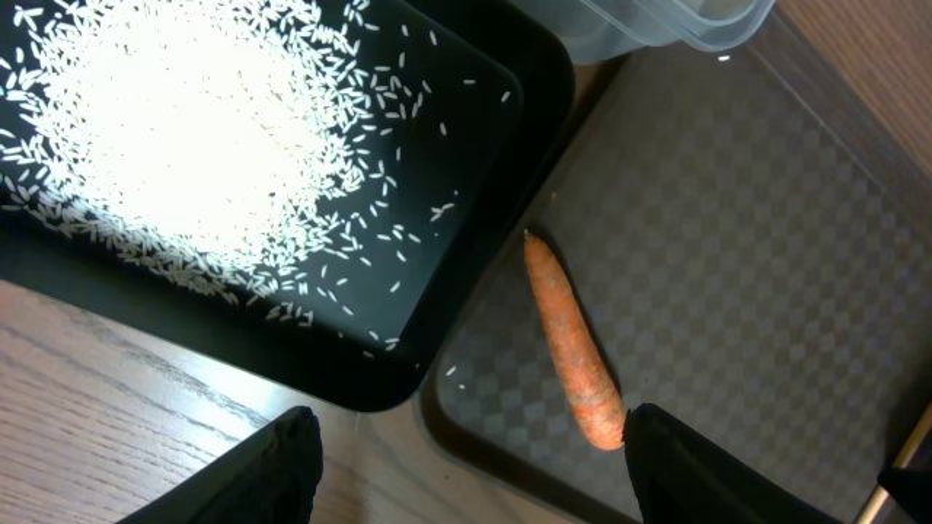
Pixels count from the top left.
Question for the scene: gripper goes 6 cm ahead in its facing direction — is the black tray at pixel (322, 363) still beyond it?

Yep

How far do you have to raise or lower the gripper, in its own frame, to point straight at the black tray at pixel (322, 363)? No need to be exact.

Move the gripper 7 cm down.

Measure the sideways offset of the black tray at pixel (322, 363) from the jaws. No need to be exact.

I'd say 7 cm left.

